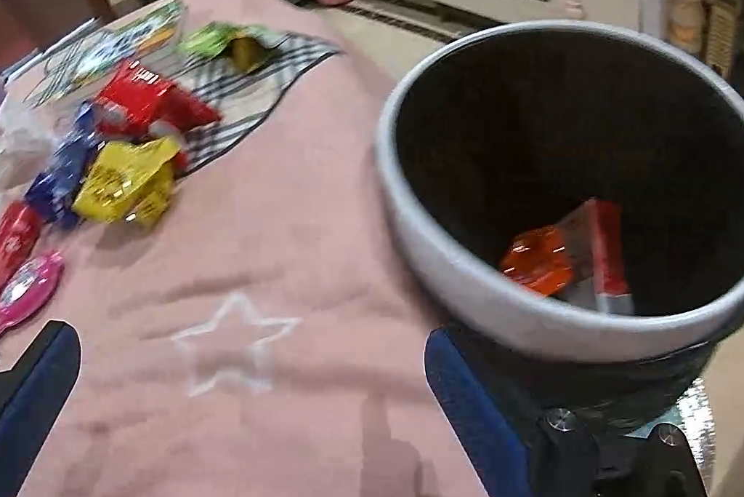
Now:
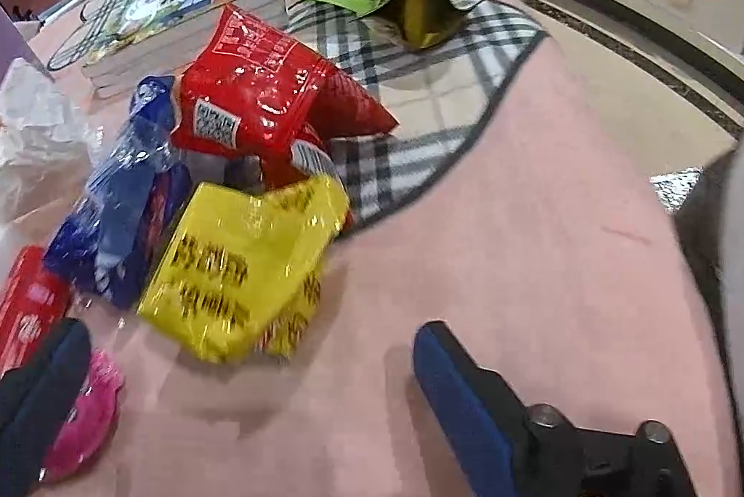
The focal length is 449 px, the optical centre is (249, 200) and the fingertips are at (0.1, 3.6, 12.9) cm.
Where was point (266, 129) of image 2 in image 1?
[138, 115]
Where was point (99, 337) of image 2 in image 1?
[54, 244]
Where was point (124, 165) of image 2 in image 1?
[70, 142]
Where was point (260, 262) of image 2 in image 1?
[131, 174]
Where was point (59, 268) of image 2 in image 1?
[33, 206]
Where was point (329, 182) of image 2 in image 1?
[171, 138]
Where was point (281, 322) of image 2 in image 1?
[141, 203]
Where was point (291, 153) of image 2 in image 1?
[151, 126]
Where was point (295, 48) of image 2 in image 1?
[156, 77]
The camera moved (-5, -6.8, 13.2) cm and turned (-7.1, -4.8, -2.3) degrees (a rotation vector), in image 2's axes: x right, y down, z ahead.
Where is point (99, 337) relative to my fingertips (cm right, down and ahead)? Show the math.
Match in image 1: (54, 244)
Lens distortion: large, but it has little effect on this depth
Corrected for the turn = (54, 244) rotated by (7.1, 4.8, 2.3) degrees = (97, 181)
Shift in y = 181 − 337 = -156 px
Pixels from centre = 181 − 200 = -19 px
Depth = (focal length × move down − pixels from centre × move ahead) / shift = (449 × (-6.8) − (-19) × 13.2) / (-156) = (-3053.2 − (-250.8)) / (-156) = -2802.4 / (-156) = 18.0 cm
Right of the camera ≈ -6.4 cm
Down from the camera ≈ 5.9 cm
Offset = (right, down, depth) − fingertips = (-6.4, 5.9, 18.0) − (0.1, 3.6, 12.9) = (-6.5, 2.3, 5.1) cm
Would closing now pinch that exact spot? no
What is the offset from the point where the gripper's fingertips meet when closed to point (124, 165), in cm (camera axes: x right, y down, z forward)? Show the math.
Match in image 1: (70, 142)
Lens distortion: small
Corrected for the turn = (70, 142) rotated by (7.1, 4.8, 2.3) degrees = (112, 80)
Shift in y = 80 − 165 = -85 px
Pixels from centre = 80 − 200 = -120 px
Depth = (focal length × move down − pixels from centre × move ahead) / shift = (449 × (-6.8) − (-120) × 13.2) / (-85) = (-3053.2 − (-1584)) / (-85) = -1469.2 / (-85) = 17.3 cm
Right of the camera ≈ -5.0 cm
Down from the camera ≈ -1.4 cm
Offset = (right, down, depth) − fingertips = (-5.0, -1.4, 17.3) − (0.1, 3.6, 12.9) = (-5.1, -5.0, 4.4) cm
Would closing now pinch that exact spot? no
